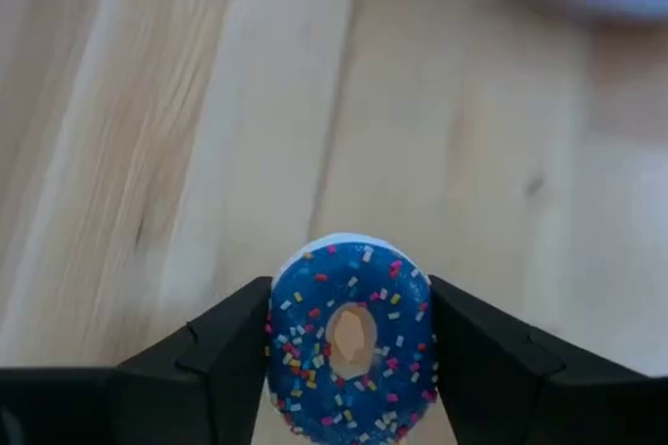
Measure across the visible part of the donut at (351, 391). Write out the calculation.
Physical span ~ 3.8 cm
Opposite edges: (268, 341), (434, 336)
Span in the image = sqrt((434 - 268)**2 + (341 - 336)**2) = 166 px
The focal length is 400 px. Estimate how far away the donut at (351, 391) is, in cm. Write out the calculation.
Distance = focal length * physical span / span in the image = 400 * 3.8 / 166 = 9.2 cm
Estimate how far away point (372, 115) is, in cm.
14.1
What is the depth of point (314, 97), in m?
0.140
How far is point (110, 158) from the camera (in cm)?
13.1
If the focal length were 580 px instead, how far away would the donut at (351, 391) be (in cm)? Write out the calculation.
Distance = focal length * physical span / span in the image = 580 * 3.8 / 166 = 13.3 cm
